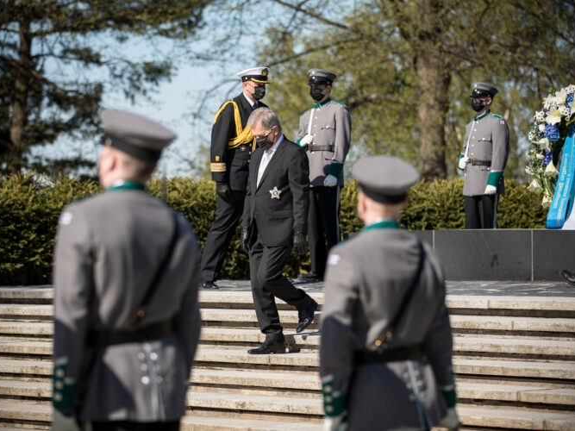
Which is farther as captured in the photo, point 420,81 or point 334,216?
point 420,81

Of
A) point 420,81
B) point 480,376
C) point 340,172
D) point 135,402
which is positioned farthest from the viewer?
point 420,81

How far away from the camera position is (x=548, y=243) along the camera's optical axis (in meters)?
18.9

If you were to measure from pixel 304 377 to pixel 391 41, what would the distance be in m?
22.7

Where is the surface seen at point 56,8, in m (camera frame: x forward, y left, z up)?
(36.83, 5.15, 4.63)

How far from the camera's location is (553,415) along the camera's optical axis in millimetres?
11590

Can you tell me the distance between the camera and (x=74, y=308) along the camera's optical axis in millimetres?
5918

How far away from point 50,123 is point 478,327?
92.9 feet

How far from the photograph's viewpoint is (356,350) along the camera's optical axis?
6.57 m

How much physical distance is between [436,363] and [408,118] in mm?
35932

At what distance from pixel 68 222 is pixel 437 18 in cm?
2827

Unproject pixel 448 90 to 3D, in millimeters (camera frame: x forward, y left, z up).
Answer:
(36921, -3599, 2781)

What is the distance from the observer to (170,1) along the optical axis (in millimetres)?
39324

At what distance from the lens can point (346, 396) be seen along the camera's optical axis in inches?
256

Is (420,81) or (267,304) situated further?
(420,81)

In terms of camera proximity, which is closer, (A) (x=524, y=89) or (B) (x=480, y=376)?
(B) (x=480, y=376)

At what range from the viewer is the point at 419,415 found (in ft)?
21.3

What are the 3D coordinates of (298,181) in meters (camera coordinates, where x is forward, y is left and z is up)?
(13.59, -0.09, 0.28)

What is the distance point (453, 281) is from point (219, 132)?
13.1ft

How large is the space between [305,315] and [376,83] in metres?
27.3

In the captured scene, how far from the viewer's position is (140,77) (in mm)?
40513

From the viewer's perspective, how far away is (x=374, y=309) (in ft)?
21.1

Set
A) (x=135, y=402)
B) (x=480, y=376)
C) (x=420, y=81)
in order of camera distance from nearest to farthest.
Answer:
(x=135, y=402) → (x=480, y=376) → (x=420, y=81)
